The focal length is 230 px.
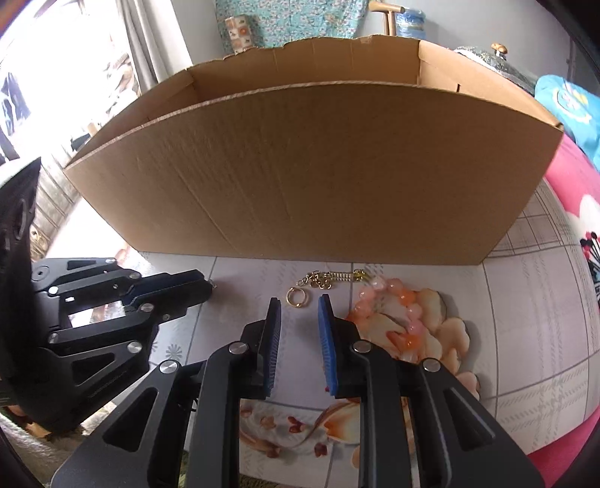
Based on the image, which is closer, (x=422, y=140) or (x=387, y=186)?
(x=422, y=140)

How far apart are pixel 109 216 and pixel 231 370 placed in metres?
0.17

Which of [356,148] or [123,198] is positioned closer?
[356,148]

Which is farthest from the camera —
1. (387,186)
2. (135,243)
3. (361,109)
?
(135,243)

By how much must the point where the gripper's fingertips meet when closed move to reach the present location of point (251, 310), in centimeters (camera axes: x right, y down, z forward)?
(-3.1, 0.4, 1.4)

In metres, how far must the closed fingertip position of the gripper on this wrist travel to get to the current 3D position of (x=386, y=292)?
0.06

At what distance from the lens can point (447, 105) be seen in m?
0.05

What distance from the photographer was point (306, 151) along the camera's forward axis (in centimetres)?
8.4

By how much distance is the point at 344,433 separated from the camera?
89mm

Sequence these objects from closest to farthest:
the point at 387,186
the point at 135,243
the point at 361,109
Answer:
1. the point at 361,109
2. the point at 387,186
3. the point at 135,243

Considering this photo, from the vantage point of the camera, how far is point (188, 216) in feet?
0.43

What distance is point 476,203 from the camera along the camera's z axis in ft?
0.28

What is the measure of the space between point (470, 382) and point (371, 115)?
0.14m

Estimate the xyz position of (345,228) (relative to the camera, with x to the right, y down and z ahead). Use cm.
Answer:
(2.5, -1.1, 12.1)

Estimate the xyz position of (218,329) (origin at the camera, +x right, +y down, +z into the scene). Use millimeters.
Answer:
(-52, 53, 139)

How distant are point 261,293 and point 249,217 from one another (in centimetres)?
5.2

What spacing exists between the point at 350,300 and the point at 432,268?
0.205ft

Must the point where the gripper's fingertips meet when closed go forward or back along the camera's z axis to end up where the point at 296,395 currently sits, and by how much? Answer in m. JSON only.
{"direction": "back", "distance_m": 0.019}

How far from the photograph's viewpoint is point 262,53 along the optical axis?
0.606ft

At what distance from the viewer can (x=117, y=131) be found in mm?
135

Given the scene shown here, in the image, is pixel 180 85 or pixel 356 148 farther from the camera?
pixel 180 85

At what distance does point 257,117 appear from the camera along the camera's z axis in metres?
0.07

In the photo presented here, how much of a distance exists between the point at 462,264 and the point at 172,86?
1.073 ft

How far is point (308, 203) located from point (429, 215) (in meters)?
0.06

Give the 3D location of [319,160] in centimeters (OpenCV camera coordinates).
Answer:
(0.9, -3.5, 8.6)

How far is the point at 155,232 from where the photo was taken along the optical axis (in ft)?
0.51

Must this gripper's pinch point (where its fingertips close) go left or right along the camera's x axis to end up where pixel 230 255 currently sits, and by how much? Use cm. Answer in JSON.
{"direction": "left", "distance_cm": 5.0}
